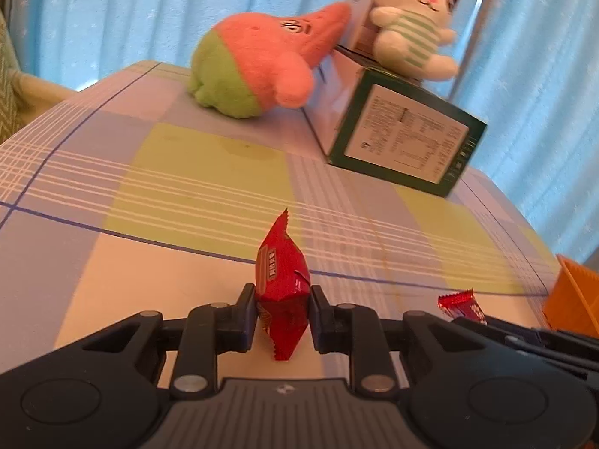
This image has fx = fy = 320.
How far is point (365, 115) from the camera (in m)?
0.345
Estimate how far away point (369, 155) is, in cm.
37.6
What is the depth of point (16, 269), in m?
0.141
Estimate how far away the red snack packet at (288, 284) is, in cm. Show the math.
True span ≈ 2.2 cm
Edges: (255, 284), (309, 284)
Span in pixels = 309 − 255 = 54 px
Depth = focal length × true span ÷ span in pixels = 320 × 2.2 ÷ 54 = 13.0 cm
